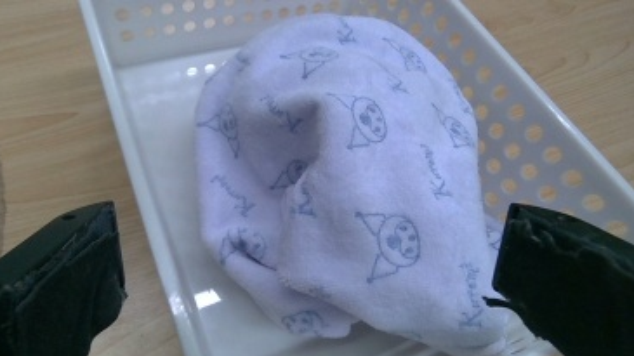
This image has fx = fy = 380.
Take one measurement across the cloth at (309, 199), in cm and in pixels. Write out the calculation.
Physical size ≈ 12.8 cm
Edges: (201, 216), (476, 175)
Size in pixels = √((476 - 201)² + (216 - 175)²) = 278 px
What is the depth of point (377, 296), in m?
0.144
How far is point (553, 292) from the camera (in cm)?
7.3
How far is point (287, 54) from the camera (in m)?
0.192
